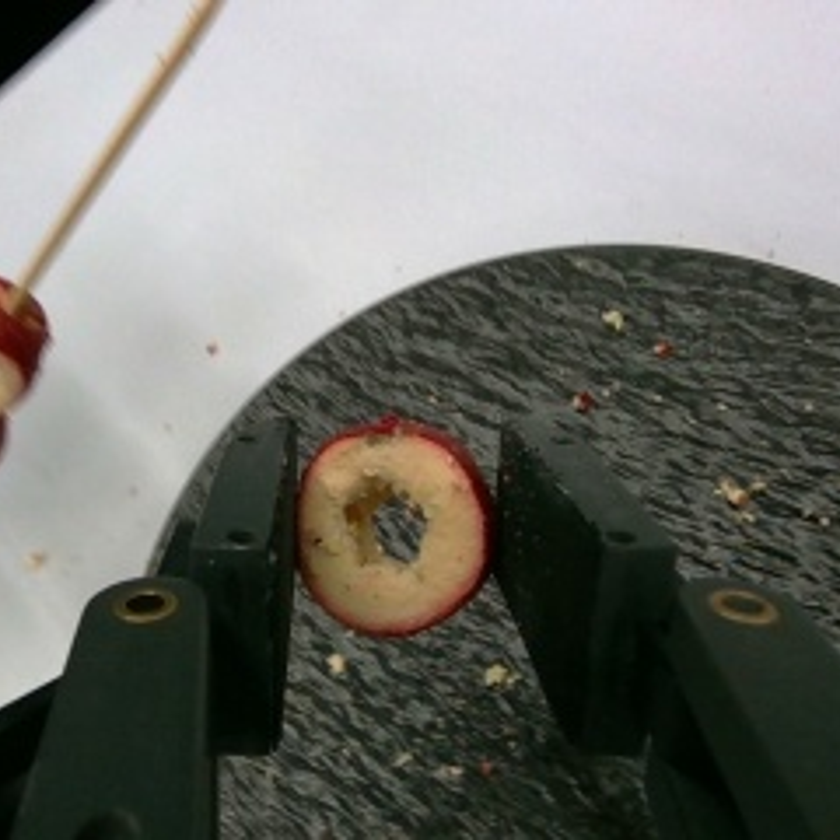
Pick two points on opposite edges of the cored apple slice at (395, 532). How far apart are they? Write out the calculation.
Real span ≈ 2.9 cm
Edge pixels: (395, 418), (395, 635)
Span in the image = 635 − 418 = 217 px
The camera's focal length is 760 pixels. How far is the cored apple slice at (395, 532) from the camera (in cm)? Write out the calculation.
Depth = focal length × real span ÷ span in the image = 760 × 2.9 ÷ 217 = 10.2 cm
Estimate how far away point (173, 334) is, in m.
0.277
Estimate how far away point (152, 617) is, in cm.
6.8
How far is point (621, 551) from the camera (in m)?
0.071
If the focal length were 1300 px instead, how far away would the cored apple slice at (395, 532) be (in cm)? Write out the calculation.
Depth = focal length × real span ÷ span in the image = 1300 × 2.9 ÷ 217 = 17.4 cm
